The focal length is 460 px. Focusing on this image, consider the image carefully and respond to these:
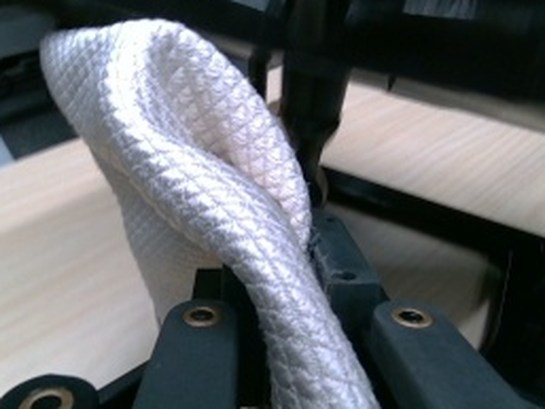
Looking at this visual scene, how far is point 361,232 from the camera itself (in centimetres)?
37.0

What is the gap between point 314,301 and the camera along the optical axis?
0.074 meters

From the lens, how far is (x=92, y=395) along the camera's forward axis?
5.9 cm

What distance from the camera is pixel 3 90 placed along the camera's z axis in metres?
1.748

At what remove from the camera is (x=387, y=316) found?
0.076 m

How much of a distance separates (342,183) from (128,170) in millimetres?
335

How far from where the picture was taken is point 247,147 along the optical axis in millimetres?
96

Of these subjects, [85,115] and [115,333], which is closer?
[85,115]

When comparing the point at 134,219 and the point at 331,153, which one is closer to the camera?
the point at 134,219

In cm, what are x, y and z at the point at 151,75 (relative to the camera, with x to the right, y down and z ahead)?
(-2.4, -2.5, 8.9)

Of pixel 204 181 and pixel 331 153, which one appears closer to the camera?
pixel 204 181

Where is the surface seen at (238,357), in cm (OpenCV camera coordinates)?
(-0.5, 2.2, 6.5)

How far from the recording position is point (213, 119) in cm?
9.5

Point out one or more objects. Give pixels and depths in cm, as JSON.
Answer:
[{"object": "white quilted cloth", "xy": [215, 181], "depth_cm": 8.1}]

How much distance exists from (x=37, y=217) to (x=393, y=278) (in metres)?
0.280

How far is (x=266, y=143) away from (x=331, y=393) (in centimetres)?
5.1

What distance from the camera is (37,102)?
1.682 meters

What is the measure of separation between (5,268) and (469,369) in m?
0.335
